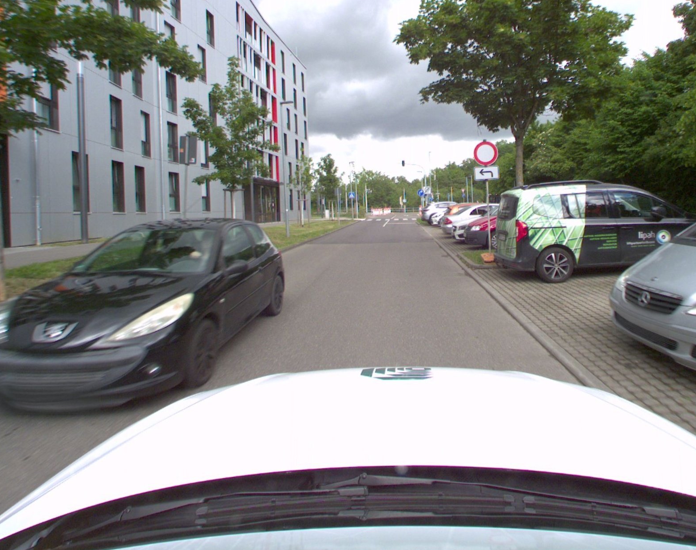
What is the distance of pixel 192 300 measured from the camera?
4182 millimetres

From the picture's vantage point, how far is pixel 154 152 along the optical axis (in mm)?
23138

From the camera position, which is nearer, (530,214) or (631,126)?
(530,214)

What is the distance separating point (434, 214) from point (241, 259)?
26576 millimetres

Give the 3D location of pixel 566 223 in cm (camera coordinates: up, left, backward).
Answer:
(92, -404, -754)

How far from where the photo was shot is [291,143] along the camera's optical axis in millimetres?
45351

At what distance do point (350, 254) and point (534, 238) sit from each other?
7.23m

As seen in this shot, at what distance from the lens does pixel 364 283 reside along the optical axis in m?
8.91

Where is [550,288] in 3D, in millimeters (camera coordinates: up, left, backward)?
(-237, -3553, -7343)

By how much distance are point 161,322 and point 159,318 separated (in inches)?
2.3

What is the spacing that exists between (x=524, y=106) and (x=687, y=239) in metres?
8.11

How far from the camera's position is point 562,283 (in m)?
7.60

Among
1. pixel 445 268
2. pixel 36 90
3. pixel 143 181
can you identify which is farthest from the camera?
pixel 143 181

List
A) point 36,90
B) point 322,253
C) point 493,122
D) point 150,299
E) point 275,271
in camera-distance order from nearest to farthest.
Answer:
point 150,299 → point 275,271 → point 36,90 → point 493,122 → point 322,253

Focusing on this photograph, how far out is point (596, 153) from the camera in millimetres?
18719

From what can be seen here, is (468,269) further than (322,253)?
No

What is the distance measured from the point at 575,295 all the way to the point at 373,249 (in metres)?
9.20

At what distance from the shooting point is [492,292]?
7333 millimetres

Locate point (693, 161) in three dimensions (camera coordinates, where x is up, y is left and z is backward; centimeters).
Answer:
(358, -1132, -1268)

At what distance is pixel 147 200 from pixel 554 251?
20.6 m

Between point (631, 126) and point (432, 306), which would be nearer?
point (432, 306)

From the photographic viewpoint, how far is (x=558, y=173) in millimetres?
24805

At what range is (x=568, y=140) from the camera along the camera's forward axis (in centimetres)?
2323
